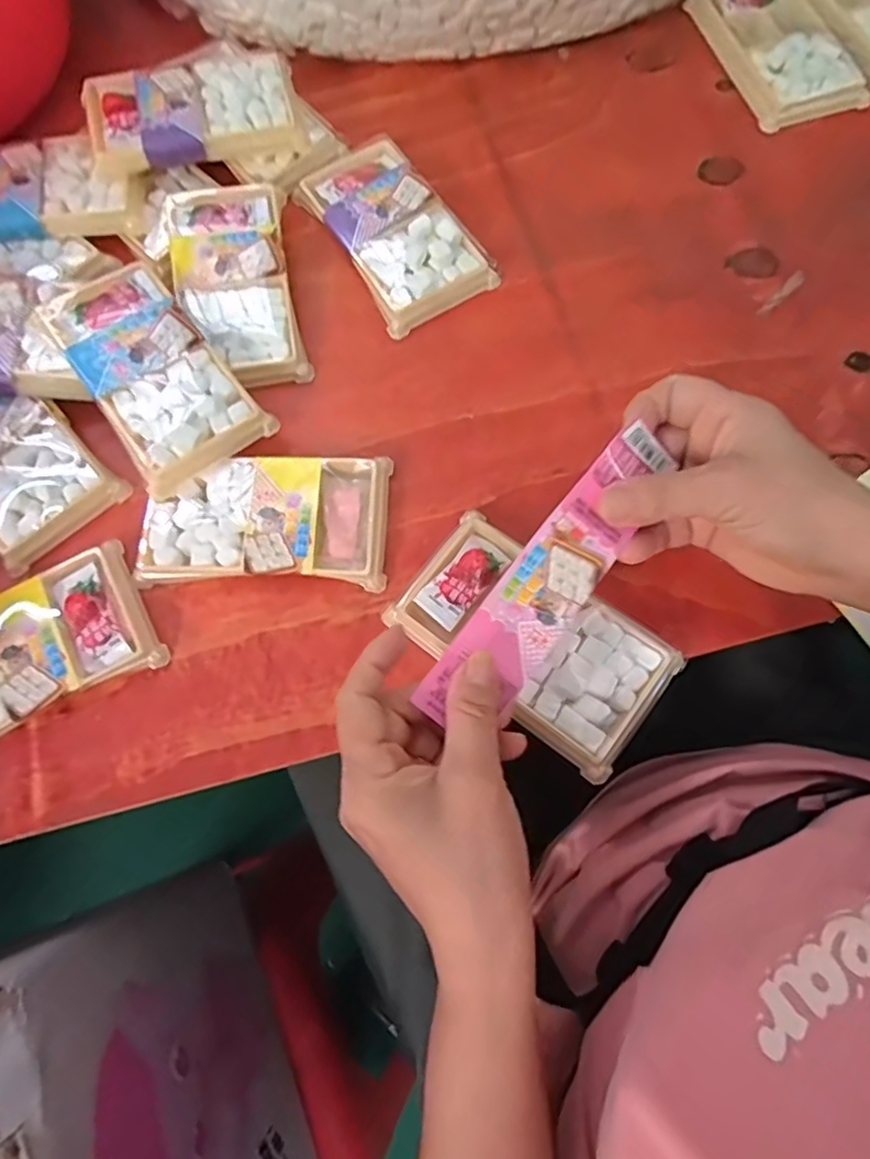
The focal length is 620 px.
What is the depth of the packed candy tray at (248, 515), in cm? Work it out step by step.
Edge pixels: (144, 520), (387, 525)
Physical size ≈ 13.6 cm
Size in the image = sqrt((387 - 144)^2 + (525 - 520)^2) = 243 px
Distance from the camera = focal length * physical size / size in the image = 620 * 13.6 / 243 = 34.7 cm
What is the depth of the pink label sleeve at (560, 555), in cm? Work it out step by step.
Edge pixels: (658, 440), (443, 725)
Physical size ≈ 16.5 cm
Size in the image = sqrt((658 - 443)^2 + (725 - 440)^2) = 357 px
Distance from the camera = focal length * physical size / size in the image = 620 * 16.5 / 357 = 28.7 cm
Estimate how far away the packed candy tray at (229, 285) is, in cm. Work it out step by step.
Edge pixels: (213, 188), (255, 386)
Physical size ≈ 12.6 cm
Size in the image = sqrt((255 - 213)^2 + (386 - 188)^2) = 202 px
Distance from the camera = focal length * physical size / size in the image = 620 * 12.6 / 202 = 38.7 cm
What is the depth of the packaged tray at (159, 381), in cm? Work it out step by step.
Edge pixels: (101, 278), (217, 463)
Physical size ≈ 12.7 cm
Size in the image = sqrt((217 - 101)^2 + (463 - 278)^2) = 218 px
Distance from the camera = focal length * physical size / size in the image = 620 * 12.7 / 218 = 36.1 cm
